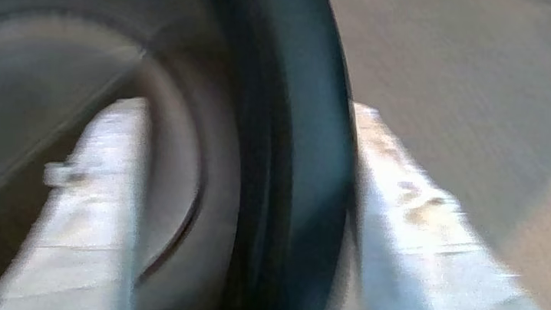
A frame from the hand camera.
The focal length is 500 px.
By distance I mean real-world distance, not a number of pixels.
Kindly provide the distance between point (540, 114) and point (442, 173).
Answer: 150 millimeters
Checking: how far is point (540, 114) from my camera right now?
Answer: 596 millimeters
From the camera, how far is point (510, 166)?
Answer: 572 millimeters
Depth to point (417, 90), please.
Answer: 539 millimeters
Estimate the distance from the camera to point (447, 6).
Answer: 568 millimeters
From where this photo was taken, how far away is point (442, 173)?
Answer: 536 millimeters
